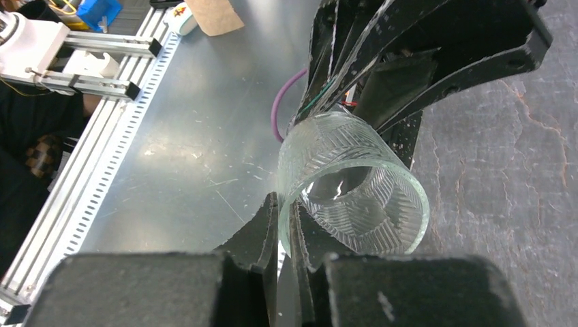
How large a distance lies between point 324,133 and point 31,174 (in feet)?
3.010

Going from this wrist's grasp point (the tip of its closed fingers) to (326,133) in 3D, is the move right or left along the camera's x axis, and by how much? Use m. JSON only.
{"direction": "right", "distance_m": 0.021}

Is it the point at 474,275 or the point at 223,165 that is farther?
the point at 223,165

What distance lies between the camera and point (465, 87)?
171mm

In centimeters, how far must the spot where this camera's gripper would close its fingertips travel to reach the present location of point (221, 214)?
33.6

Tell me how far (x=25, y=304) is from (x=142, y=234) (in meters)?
0.227

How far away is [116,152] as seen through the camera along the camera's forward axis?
55.6 cm

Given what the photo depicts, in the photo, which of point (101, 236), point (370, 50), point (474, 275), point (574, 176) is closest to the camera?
point (474, 275)

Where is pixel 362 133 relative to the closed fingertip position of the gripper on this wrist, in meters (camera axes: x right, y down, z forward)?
(0.038, -0.032, -0.006)

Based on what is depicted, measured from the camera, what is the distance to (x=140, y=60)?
62.8cm

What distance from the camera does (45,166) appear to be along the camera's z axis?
803 mm

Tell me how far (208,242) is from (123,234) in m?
0.160

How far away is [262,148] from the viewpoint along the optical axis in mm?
486

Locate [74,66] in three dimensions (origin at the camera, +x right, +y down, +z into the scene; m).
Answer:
(-0.496, -0.229, 0.678)

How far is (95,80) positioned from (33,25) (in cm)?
24.9

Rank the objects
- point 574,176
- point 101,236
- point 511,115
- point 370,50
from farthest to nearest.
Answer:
point 101,236
point 511,115
point 574,176
point 370,50

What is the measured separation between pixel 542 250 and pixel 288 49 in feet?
1.580

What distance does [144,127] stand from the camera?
0.561 meters

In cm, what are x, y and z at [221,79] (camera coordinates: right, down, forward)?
(-12.6, -16.1, 55.6)

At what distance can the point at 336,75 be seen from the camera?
0.173m

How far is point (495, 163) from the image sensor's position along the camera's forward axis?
0.399 meters

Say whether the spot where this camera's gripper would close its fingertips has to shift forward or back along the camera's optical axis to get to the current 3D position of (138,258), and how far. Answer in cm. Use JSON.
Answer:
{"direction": "back", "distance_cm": 11.6}

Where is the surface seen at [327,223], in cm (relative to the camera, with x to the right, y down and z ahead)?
(2.3, 3.4, 17.0)

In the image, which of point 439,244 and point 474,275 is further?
point 439,244

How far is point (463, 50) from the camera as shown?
0.538 feet

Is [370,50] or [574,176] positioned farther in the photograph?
[574,176]

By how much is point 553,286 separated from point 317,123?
0.380 meters
